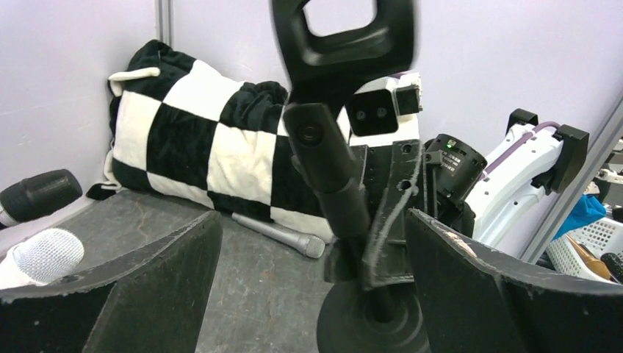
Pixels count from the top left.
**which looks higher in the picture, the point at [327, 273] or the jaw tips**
the jaw tips

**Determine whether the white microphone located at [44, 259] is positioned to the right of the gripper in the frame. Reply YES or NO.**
NO

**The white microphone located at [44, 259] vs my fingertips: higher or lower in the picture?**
lower

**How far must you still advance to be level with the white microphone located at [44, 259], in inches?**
1.4 in

